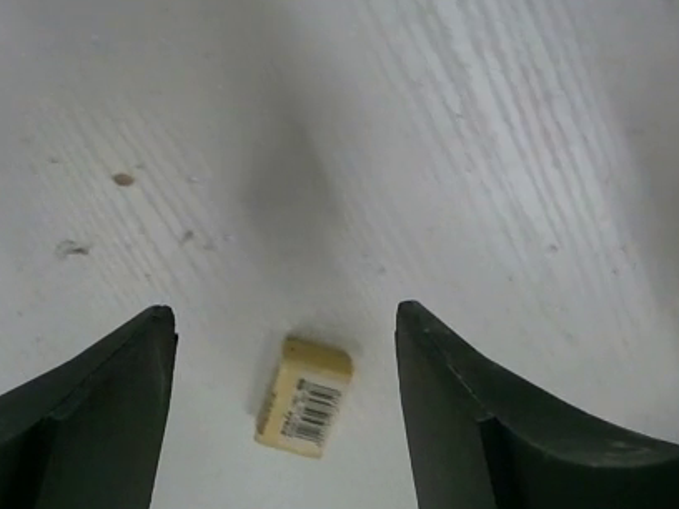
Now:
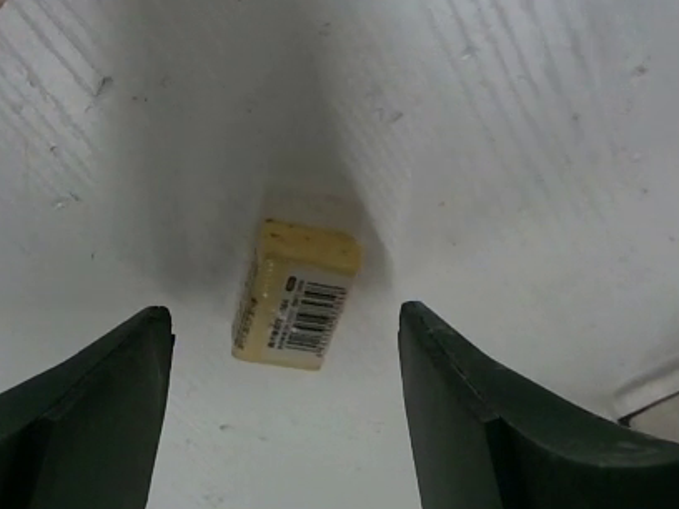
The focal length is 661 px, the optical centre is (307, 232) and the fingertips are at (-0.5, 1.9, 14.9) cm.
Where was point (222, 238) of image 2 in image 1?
[257, 357]
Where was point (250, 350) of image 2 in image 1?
[268, 435]
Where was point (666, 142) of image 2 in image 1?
[580, 301]
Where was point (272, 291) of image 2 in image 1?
[286, 388]
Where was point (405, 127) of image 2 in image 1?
[388, 278]
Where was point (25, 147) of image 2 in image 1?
[130, 273]
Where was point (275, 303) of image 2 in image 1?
[288, 398]
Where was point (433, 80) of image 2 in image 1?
[408, 247]
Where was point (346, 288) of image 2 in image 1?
[342, 391]
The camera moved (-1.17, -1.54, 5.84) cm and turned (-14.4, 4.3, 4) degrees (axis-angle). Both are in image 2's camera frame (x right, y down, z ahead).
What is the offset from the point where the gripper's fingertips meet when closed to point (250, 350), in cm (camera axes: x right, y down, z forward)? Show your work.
Match in image 1: (268, 435)
Lens distortion: small
With the camera's turn undone = (268, 435) rotated by (14.4, -4.3, -4) degrees = (229, 267)
Shift in y = 267 - 350 = -83 px
Pixels from centre = 267 - 232 = 35 px
Depth = (focal length × move down - pixels from centre × move ahead) / shift = (661 × (-1.54) - 35 × 5.84) / (-83) = (-1017.94 - 204.4) / (-83) = -1222.34 / (-83) = 14.7 cm
Right of the camera = (x - centre x) × depth / focal length = (250 - 307) × 14.7 / 661 = -1.3 cm
Down from the camera = (y - centre y) × depth / focal length = (350 - 232) × 14.7 / 661 = 2.6 cm
Offset = (right, down, depth) - fingertips = (-1.3, 2.6, 14.7) - (-0.5, 1.9, 14.9) = (-0.8, 0.7, -0.2) cm
Between the fingers? yes
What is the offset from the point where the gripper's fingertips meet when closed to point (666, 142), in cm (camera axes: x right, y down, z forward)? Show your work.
Match in image 1: (580, 301)
Lens distortion: small
With the camera's turn undone = (580, 301) rotated by (14.4, -4.3, -4) degrees = (524, 117)
Shift in x = 524 - 666 = -142 px
Pixels from centre = 524 - 307 = 217 px
Depth = (focal length × move right - pixels from centre × move ahead) / shift = (661 × (-1.17) - 217 × 5.84) / (-142) = (-773.37 - 1267.28) / (-142) = -2040.65 / (-142) = 14.4 cm
Right of the camera = (x - centre x) × depth / focal length = (666 - 307) × 14.4 / 661 = 7.8 cm
Down from the camera = (y - centre y) × depth / focal length = (142 - 232) × 14.4 / 661 = -2.0 cm
Offset = (right, down, depth) - fingertips = (7.8, -2.0, 14.4) - (-0.5, 1.9, 14.9) = (8.3, -3.9, -0.5) cm
Between the fingers? no
